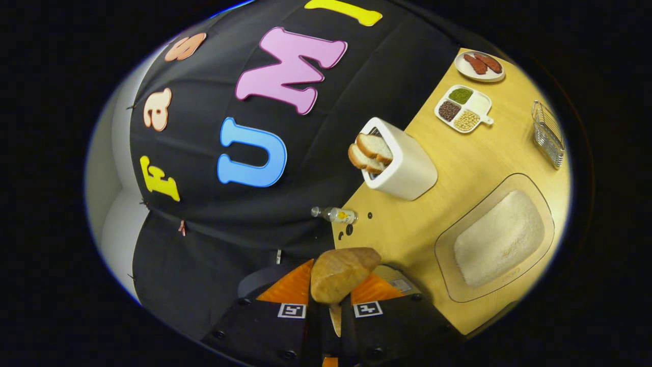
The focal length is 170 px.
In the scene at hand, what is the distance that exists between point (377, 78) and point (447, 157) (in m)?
0.402

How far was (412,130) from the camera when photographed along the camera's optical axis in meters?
0.483

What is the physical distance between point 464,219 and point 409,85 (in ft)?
1.882

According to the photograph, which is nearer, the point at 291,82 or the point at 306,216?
the point at 291,82

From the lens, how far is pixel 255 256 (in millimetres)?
948

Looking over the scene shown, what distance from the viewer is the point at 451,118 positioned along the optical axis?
31.5 cm

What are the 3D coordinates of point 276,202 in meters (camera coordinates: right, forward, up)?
(-0.264, 0.825, -0.086)

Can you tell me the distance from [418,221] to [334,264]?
393 mm

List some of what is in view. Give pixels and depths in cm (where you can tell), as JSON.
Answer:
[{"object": "table", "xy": [458, 168], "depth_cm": 30.1}, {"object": "small bottle", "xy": [336, 215], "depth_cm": 63.1}, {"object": "wire chopstick holder", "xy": [547, 133]}]

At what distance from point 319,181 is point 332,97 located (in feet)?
1.391

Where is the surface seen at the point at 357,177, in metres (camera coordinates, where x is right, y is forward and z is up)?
(0.144, 0.754, 0.053)

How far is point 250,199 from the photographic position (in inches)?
32.00

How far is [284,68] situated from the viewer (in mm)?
399

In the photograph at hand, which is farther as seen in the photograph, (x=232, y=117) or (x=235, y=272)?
(x=235, y=272)

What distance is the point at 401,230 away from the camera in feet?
1.428

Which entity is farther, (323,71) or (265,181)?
(265,181)

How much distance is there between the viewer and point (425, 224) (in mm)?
364

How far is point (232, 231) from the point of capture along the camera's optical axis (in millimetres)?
955
